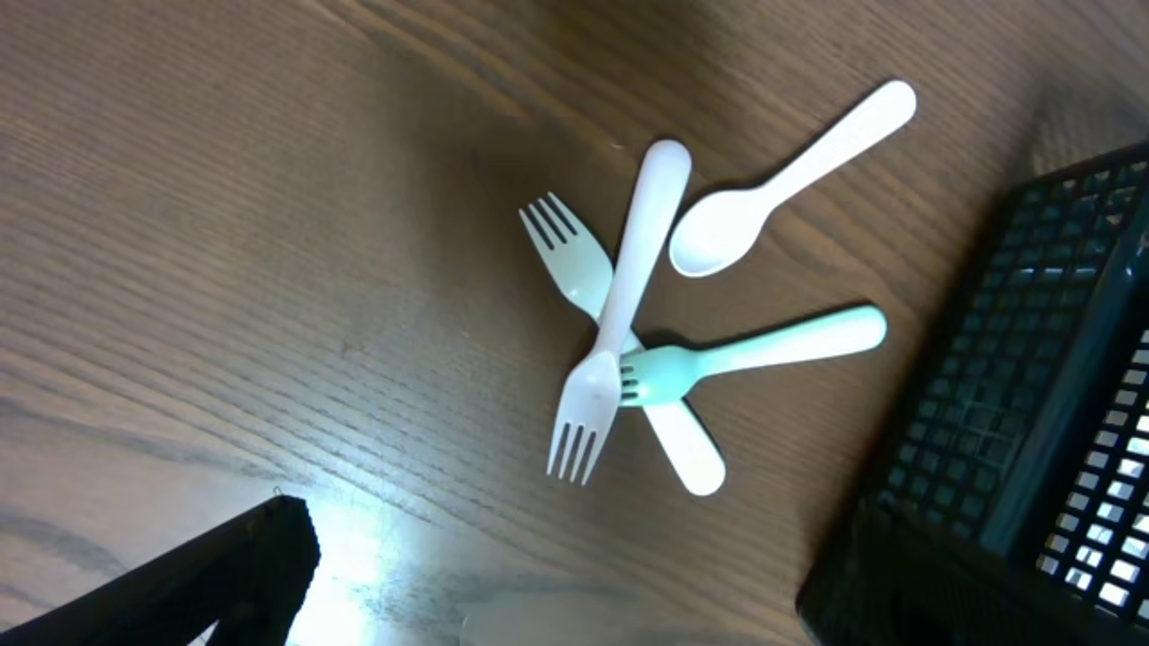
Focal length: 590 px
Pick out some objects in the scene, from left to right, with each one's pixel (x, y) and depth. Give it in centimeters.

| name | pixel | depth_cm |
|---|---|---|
| white plastic fork | [580, 268] | 26.0 |
| white plastic fork | [591, 393] | 26.2 |
| mint green fork | [665, 374] | 26.5 |
| white plastic spoon | [722, 226] | 27.5 |
| black plastic basket | [1018, 438] | 22.9 |

